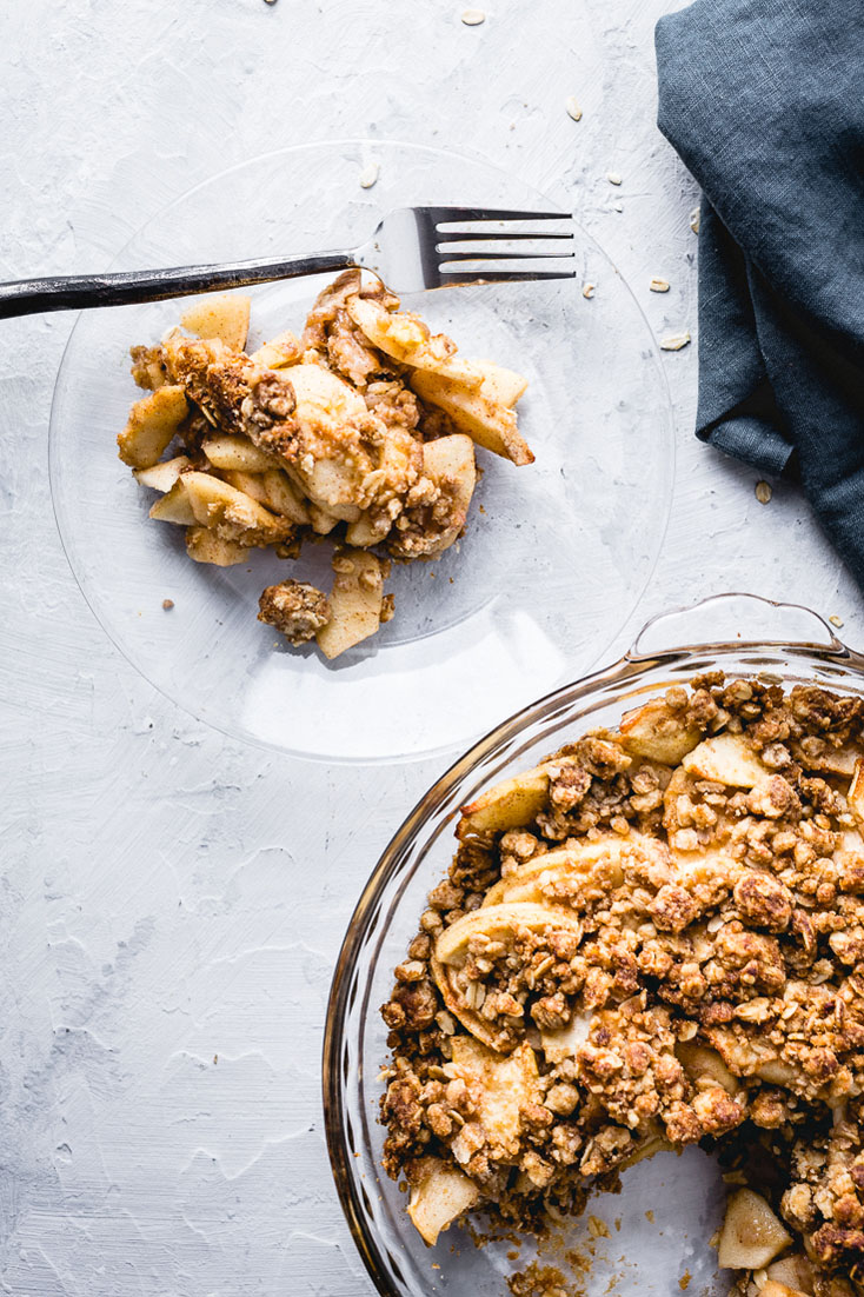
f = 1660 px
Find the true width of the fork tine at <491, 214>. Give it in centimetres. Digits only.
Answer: 0.4
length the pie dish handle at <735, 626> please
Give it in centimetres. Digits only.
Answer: 6.2
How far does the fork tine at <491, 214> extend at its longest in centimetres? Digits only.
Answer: 4.7
